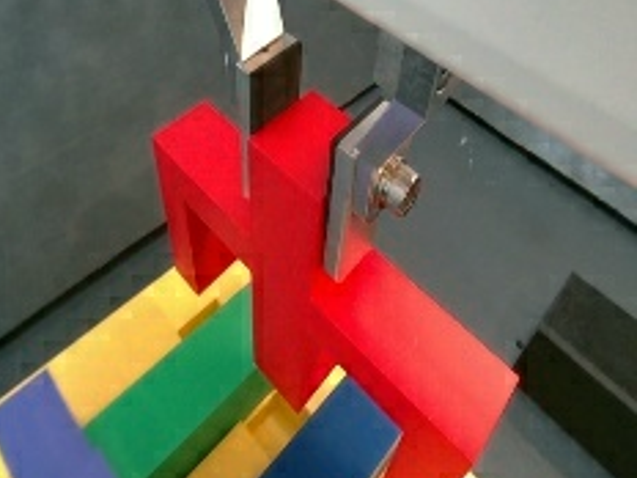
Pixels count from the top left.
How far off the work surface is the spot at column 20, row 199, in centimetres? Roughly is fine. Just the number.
5
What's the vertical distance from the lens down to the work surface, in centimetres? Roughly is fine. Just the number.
28
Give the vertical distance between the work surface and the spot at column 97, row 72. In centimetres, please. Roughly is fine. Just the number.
9
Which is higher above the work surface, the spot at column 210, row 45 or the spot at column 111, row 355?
spot at column 210, row 45
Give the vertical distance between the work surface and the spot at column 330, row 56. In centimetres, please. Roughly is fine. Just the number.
4
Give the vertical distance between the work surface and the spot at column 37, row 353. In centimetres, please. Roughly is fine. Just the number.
0
